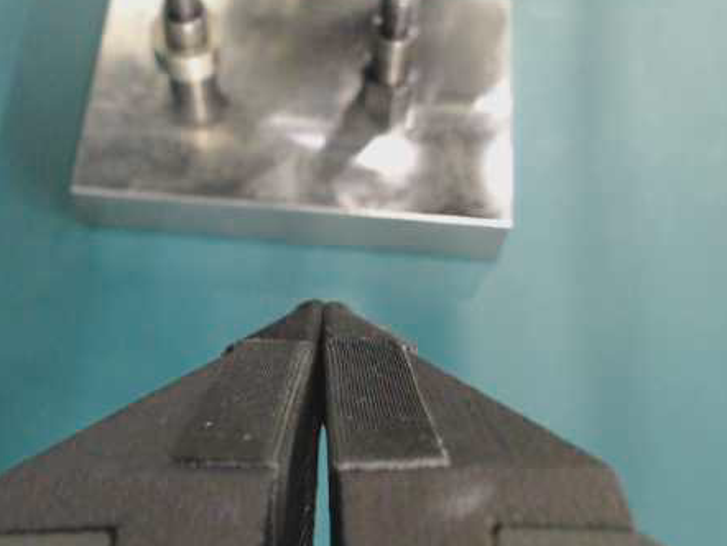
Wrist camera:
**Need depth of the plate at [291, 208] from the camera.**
31.0 cm

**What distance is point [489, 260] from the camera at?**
32.8 cm

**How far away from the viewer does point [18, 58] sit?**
35.5 cm

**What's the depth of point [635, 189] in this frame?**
34.3 cm

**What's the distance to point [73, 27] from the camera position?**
36.2 cm

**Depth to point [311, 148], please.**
32.0 cm

